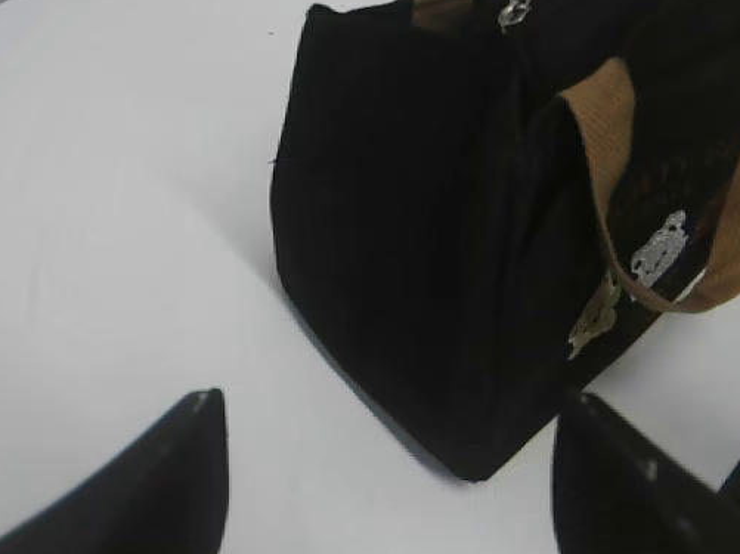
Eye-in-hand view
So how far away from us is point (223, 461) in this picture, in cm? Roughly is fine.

About 12cm

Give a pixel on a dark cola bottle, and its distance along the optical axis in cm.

I can't tell, because I don't see any dark cola bottle.

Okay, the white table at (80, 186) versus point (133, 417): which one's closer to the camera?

Point (133, 417)

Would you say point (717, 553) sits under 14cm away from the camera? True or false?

True

